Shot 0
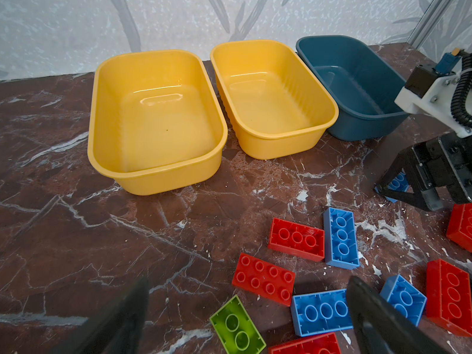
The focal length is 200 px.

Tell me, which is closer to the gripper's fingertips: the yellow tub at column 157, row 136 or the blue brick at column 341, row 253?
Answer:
blue brick
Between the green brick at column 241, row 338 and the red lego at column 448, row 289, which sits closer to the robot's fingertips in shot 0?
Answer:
green brick
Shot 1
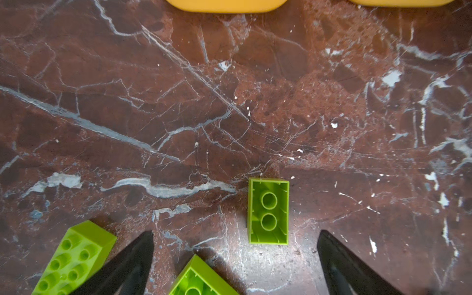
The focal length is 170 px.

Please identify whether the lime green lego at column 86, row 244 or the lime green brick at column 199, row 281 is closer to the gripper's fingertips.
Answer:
lime green brick
